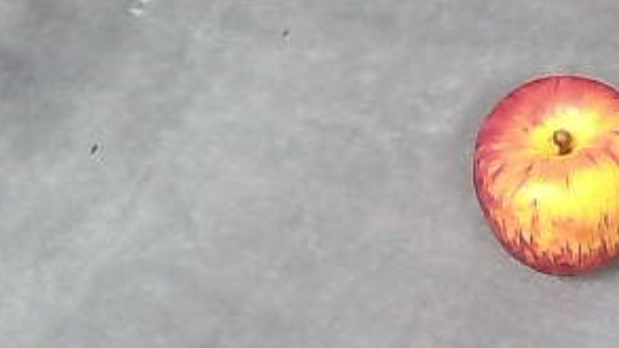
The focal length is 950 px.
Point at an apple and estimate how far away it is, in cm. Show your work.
Pixel: (560, 148)
Edge pixels: (564, 76), (564, 273)
Apparent size = 273 − 76 = 197 px
Actual size ≈ 7.6 cm
Distance = focal length × actual size ÷ apparent size = 950 × 7.6 ÷ 197 = 36.6 cm
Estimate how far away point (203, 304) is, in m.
0.448
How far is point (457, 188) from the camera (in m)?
0.437
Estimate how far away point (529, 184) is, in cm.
35.5
